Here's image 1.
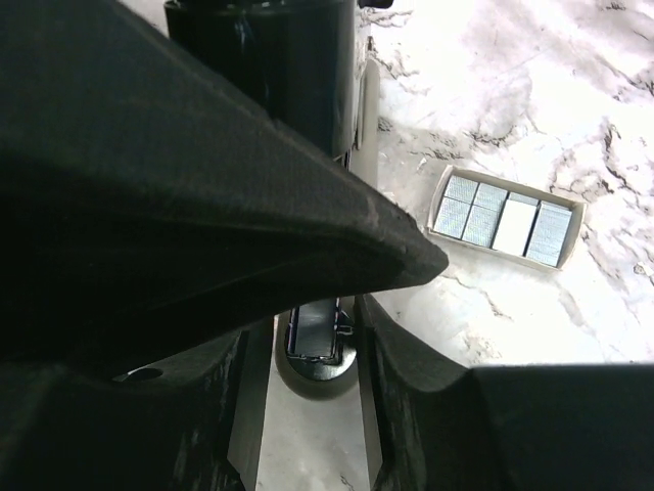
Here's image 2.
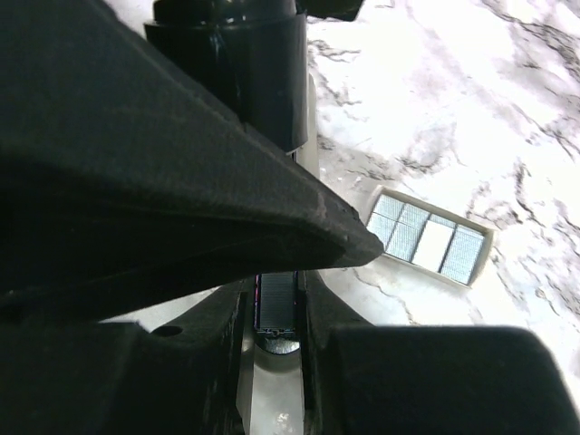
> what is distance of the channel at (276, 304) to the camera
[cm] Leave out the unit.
12
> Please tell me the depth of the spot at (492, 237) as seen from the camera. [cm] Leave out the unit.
16
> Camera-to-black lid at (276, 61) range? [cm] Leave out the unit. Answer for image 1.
6
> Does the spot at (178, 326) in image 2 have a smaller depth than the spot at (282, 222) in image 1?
No
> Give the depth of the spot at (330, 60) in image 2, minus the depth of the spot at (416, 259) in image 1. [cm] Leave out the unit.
13
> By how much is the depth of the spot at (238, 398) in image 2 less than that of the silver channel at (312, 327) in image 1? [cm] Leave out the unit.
3
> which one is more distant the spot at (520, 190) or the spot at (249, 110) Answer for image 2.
spot at (520, 190)
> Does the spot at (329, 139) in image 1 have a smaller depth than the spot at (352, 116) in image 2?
Yes
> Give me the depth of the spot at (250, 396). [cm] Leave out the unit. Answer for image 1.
11
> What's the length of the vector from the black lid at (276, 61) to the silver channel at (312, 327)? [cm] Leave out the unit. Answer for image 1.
8
